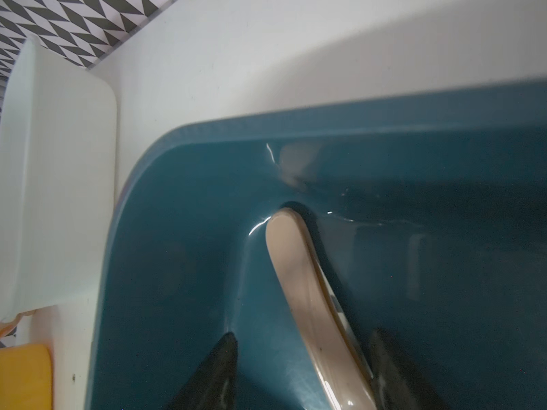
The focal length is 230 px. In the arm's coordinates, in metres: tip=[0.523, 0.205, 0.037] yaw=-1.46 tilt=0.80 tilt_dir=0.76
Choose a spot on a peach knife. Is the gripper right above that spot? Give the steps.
Peach knife: at (299, 283)
Where the gripper would land: (299, 339)
Error right in the image ~ 0.000 m
Error up in the image ~ 0.022 m
Image right, in the arm's axes = (cos(yaw), sin(yaw)) = (cos(-1.46), sin(-1.46)) = (0.111, -0.994)
Image up, in the arm's axes = (-sin(yaw), cos(yaw)) = (0.994, 0.111)
Move = error right * image right + error up * image up = 0.000 * (0.111, -0.994) + 0.022 * (0.994, 0.111) = (0.022, 0.002) m
Target = tip + move = (0.523, 0.205) + (0.022, 0.002) = (0.545, 0.207) m
Length of the move = sqrt(0.022**2 + 0.002**2) = 0.022 m
Lined up (within 0.02 m)? 0.022 >= 0.02, so no
